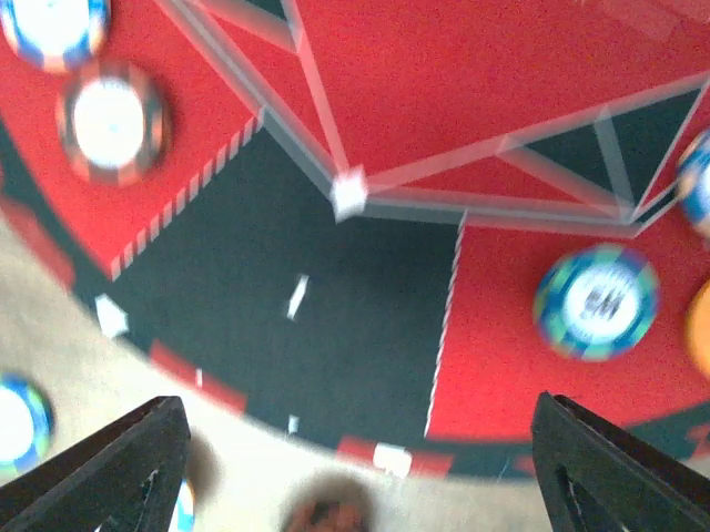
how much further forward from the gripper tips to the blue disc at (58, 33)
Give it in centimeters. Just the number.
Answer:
11.0
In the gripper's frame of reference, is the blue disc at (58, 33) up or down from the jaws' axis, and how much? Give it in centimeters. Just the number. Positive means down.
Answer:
-8.2
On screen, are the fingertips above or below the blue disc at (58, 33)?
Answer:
below
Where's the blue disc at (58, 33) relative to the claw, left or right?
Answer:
left
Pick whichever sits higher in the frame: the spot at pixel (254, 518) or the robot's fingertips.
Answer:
the robot's fingertips
